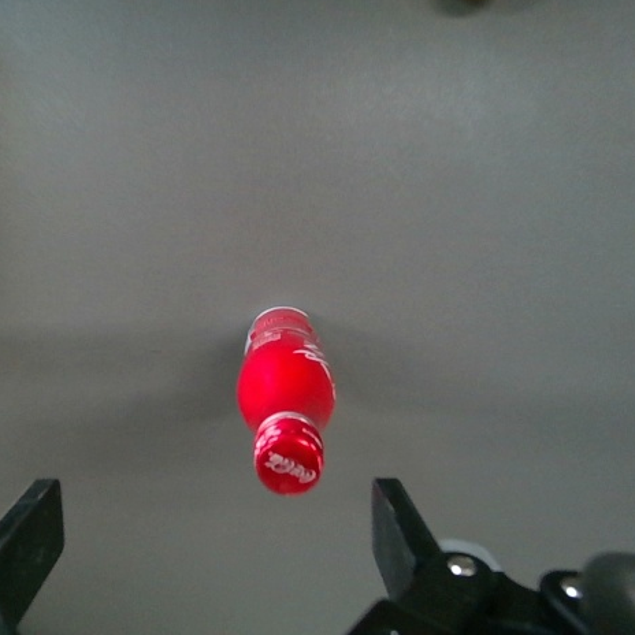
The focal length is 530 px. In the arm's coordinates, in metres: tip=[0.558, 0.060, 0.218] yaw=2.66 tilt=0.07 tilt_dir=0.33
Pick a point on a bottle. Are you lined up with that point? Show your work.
Bottle: pixel (282, 389)
Going straight down, the gripper lands at: (244, 333)
Error right in the image ≈ 0.023 m
Error up in the image ≈ 0.006 m, ignoring height (the point only appears below the landing spot because of the viewpoint)
Image right, in the arm's axes = (cos(yaw), sin(yaw)) = (cos(2.66), sin(2.66)) = (-0.886, 0.463)
Image up, in the arm's axes = (-sin(yaw), cos(yaw)) = (-0.463, -0.886)
Move = error right · image right + error up · image up = 0.023 · (-0.886, 0.463) + 0.006 · (-0.463, -0.886) = (-0.023, 0.005) m
New position = tip + move = (0.558, 0.060) + (-0.023, 0.005) = (0.535, 0.065) m
Length of the move = √((-0.023)² + 0.005²) = 0.024 m
Lined up (within 0.02 m)? 0.024 ≥ 0.02, so no
